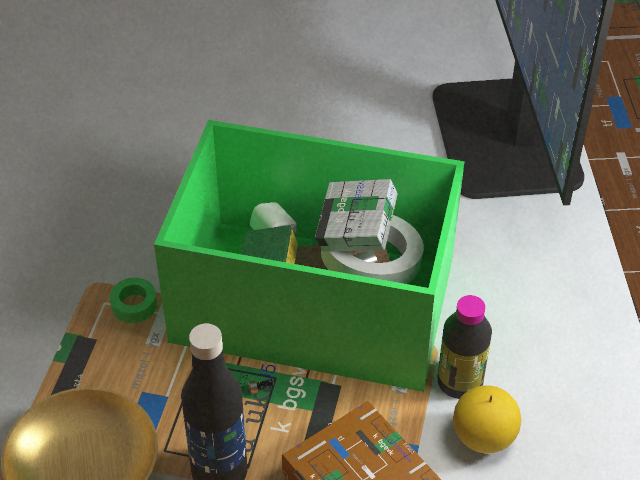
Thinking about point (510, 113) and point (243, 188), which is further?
point (510, 113)

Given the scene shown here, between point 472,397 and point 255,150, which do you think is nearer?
point 472,397

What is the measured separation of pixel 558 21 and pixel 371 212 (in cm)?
29.2

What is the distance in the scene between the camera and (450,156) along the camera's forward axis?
164.1 cm

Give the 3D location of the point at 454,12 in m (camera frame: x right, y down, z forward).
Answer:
(0.200, -0.339, 1.862)

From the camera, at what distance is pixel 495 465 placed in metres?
1.338

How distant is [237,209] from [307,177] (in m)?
0.117

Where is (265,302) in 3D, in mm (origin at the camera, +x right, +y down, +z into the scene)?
(-59, 67, 1349)

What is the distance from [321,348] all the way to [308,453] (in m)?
0.132

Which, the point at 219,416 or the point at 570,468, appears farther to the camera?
the point at 570,468

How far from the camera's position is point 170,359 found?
1.430 m

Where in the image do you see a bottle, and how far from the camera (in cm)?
(464, 348), 132.7 cm

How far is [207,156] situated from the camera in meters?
1.446

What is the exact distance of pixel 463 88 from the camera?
173.2cm

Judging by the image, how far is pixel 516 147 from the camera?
5.424ft

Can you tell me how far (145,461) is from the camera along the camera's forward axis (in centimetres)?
131.7

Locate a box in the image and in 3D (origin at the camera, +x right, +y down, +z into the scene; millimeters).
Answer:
[356,215], at (40, -27, 1378)

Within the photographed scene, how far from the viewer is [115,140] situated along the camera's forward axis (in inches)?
65.91

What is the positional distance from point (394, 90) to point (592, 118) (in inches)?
38.20
